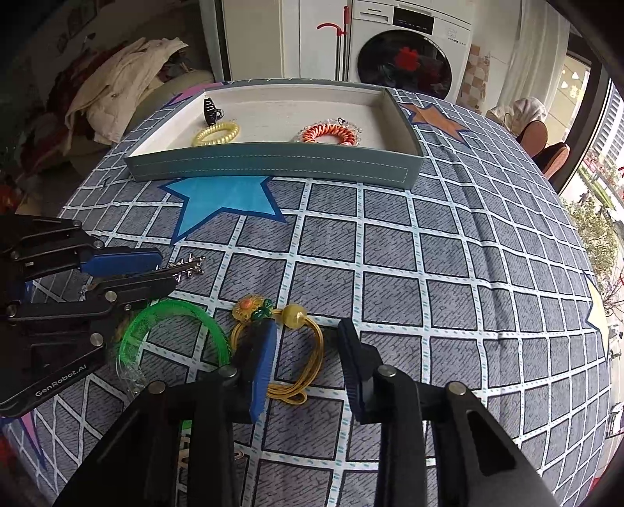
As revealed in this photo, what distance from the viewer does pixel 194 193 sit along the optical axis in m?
0.190

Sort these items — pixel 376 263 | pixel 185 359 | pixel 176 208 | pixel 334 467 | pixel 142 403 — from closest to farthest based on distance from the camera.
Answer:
pixel 142 403, pixel 334 467, pixel 185 359, pixel 376 263, pixel 176 208

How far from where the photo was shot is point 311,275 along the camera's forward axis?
0.482ft

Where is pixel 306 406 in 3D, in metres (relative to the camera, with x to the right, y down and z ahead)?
(0.001, 0.071, 0.106)

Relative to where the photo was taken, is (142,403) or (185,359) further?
(185,359)

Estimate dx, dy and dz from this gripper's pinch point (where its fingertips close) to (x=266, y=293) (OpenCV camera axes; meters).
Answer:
(-0.024, -0.020, 0.012)

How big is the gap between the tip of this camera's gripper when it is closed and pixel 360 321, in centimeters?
3.0

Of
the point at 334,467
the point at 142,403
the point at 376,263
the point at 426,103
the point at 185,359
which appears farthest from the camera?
the point at 426,103

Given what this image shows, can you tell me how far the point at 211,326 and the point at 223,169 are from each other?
5.62 inches

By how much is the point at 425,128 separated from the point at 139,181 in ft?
1.211

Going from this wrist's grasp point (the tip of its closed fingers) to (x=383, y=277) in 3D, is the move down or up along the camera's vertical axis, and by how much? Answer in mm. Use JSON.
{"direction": "up", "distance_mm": 30}

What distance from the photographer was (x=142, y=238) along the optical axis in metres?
0.165

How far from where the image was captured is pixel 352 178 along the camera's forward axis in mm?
189

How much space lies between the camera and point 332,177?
7.54 inches

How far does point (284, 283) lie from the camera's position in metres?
0.143

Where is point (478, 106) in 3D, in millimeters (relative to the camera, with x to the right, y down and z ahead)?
(968, -894, 842)

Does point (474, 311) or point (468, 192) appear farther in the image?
point (468, 192)

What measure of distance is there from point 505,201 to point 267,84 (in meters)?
0.359

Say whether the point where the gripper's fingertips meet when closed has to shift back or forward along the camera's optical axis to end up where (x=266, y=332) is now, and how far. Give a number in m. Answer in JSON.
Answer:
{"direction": "back", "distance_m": 0.026}

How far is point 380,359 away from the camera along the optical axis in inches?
3.37

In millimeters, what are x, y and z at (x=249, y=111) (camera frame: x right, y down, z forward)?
(-78, -217, 279)

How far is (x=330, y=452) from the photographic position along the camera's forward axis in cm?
9.3

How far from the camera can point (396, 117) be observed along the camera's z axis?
0.752ft

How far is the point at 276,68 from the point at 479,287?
1110mm

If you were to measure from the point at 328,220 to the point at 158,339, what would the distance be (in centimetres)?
14.0

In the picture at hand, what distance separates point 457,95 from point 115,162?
1468mm

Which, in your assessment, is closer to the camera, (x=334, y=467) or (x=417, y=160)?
(x=334, y=467)
